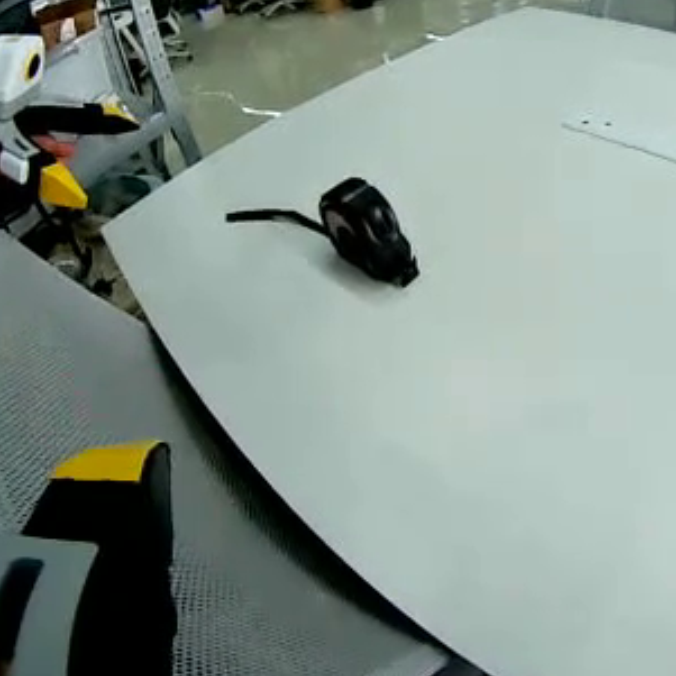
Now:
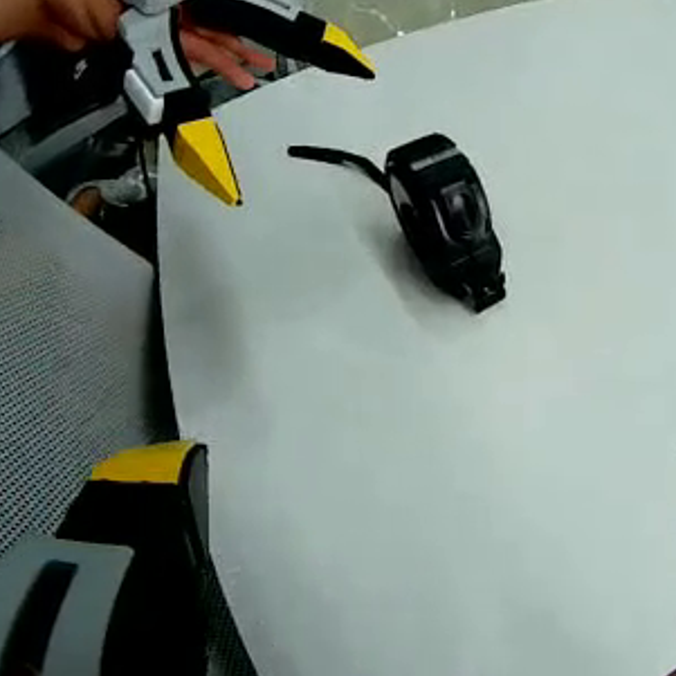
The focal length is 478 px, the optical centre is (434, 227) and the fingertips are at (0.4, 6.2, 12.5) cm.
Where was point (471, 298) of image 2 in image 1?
[398, 278]
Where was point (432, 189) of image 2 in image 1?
[361, 211]
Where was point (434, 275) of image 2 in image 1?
[368, 268]
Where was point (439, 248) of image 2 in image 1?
[370, 248]
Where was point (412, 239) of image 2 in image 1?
[344, 252]
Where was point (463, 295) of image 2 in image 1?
[392, 277]
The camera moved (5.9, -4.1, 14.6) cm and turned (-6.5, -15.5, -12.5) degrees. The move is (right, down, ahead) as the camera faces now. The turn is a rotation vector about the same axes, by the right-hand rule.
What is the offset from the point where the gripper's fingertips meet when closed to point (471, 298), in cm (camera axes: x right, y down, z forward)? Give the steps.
In image 1: (398, 278)
Lens distortion: small
With the camera's turn undone = (398, 278) rotated by (6.5, 15.5, 12.5) degrees = (523, 229)
Parallax in y = 229 - 298 = -69 px
Pixels from centre = 229 - 227 = 2 px
Depth = (focal length * move down - pixels from centre * move ahead) / parallax = (478 * (-4.1) - 2 * 14.6) / (-69) = (-1959.8 - 29.2) / (-69) = -1989 / (-69) = 28.8 cm
Right of the camera = (x - centre x) * depth / focal length = (471 - 434) * 28.8 / 478 = 2.2 cm
Down from the camera = (y - centre y) * depth / focal length = (298 - 227) * 28.8 / 478 = 4.3 cm
From the fingertips = (right, down, depth) - fingertips = (2.2, 4.3, 28.8) - (0.4, 6.2, 12.5) = (1.8, -1.9, 16.3) cm
Would closing now pinch that exact spot? no
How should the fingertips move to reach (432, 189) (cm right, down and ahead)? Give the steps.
In image 1: (361, 211)
Lens distortion: small
With the camera's turn undone = (361, 211) rotated by (6.5, 15.5, 12.5) degrees = (501, 155)
Parallax in x = 501 - 432 = 69 px
Pixels from centre = 501 - 434 = 67 px
Depth = (focal length * move right - pixels from centre * move ahead) / parallax = (478 * 5.9 - 67 * 14.6) / 69 = (2820.2 - 978.2) / 69 = 1842 / 69 = 26.7 cm
Right of the camera = (x - centre x) * depth / focal length = (432 - 434) * 26.7 / 478 = -0.1 cm
Down from the camera = (y - centre y) * depth / focal length = (189 - 227) * 26.7 / 478 = -2.1 cm
From the fingertips = (right, down, depth) - fingertips = (-0.1, -2.1, 26.7) - (0.4, 6.2, 12.5) = (-0.5, -8.3, 14.2) cm
Would closing now pinch that exact spot? no
